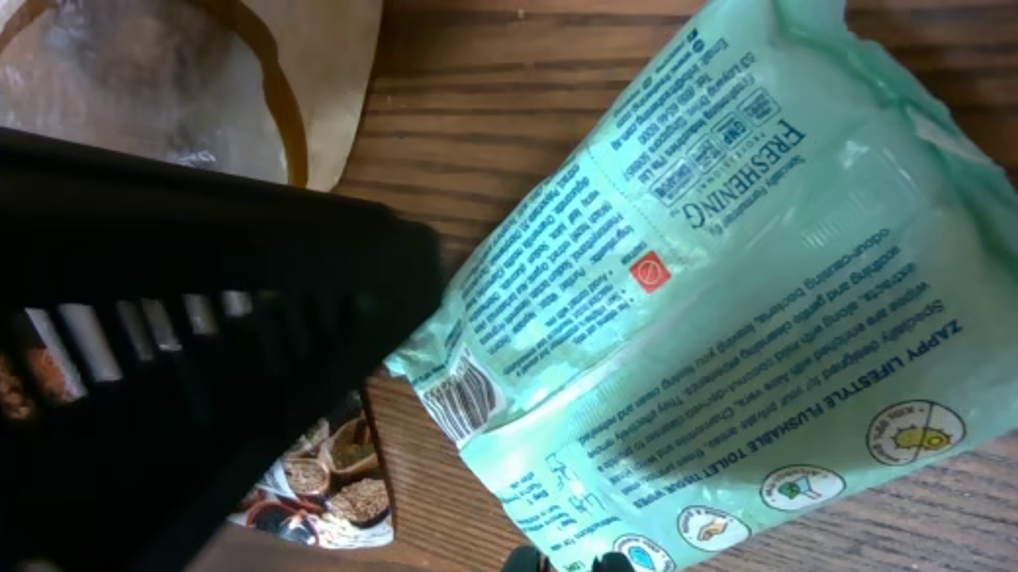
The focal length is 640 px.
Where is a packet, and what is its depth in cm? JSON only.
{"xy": [760, 314], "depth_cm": 9.3}
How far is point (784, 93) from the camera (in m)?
0.082
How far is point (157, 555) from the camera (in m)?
0.076
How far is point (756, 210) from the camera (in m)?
0.089
